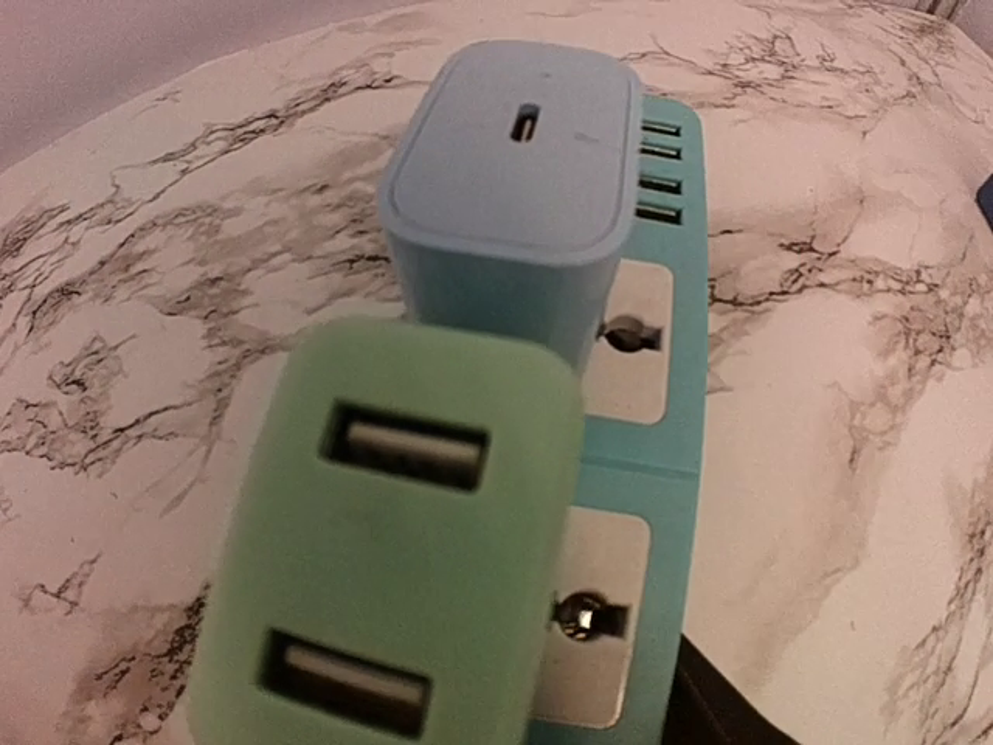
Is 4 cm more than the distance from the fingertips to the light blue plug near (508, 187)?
No
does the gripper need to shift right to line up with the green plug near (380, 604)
No
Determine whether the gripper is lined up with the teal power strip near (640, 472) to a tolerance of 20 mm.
No
